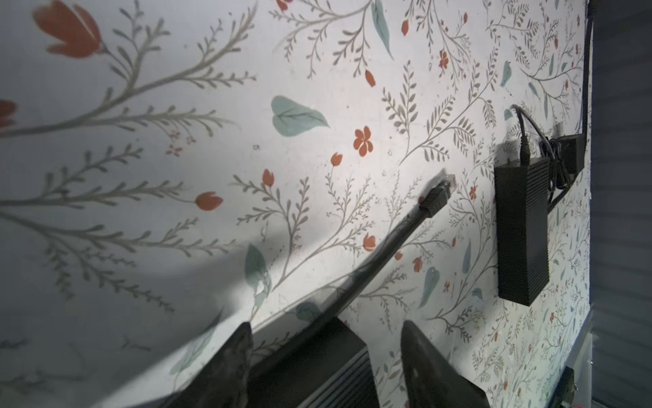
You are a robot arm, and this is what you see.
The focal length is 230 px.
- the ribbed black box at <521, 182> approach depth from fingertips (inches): 5.7
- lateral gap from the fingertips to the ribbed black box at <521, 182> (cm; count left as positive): -19.4
